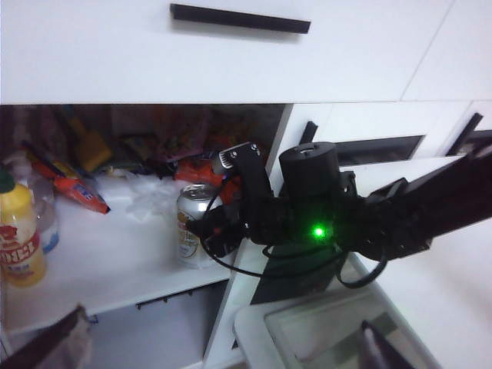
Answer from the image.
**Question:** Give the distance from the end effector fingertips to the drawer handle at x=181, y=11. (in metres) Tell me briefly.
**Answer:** Estimated at 0.311m.

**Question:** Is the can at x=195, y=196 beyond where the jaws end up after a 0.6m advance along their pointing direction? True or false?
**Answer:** false

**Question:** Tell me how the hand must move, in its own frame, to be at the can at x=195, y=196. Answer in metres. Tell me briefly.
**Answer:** Shift 0.076m left, 0.176m down and 0.363m forward.

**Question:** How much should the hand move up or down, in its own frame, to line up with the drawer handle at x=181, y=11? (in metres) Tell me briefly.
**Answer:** The gripper should go 0.063m up.

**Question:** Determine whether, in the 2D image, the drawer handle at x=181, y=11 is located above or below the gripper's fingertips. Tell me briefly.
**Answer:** The drawer handle at x=181, y=11 appears above the gripper's fingertips in the 2D image.

